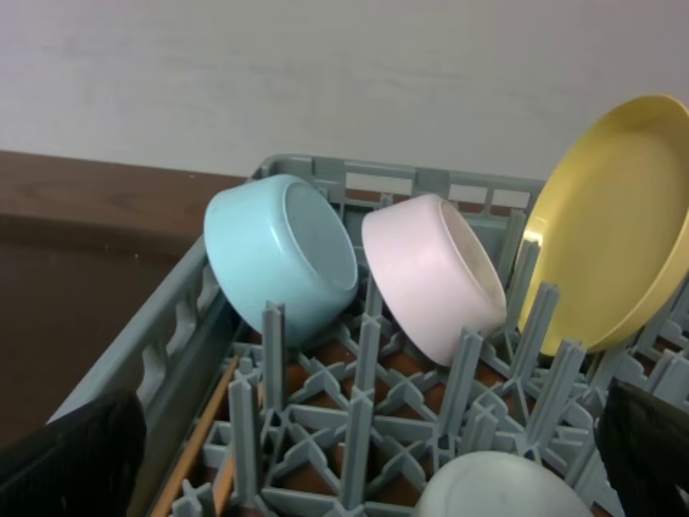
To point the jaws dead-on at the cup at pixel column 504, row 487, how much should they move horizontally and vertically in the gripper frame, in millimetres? Right 45 millimetres, then down 58 millimetres
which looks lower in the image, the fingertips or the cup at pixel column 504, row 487 The cup at pixel column 504, row 487
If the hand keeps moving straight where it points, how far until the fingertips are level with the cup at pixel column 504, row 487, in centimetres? 3.3 centimetres
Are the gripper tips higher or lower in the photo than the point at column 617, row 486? Higher
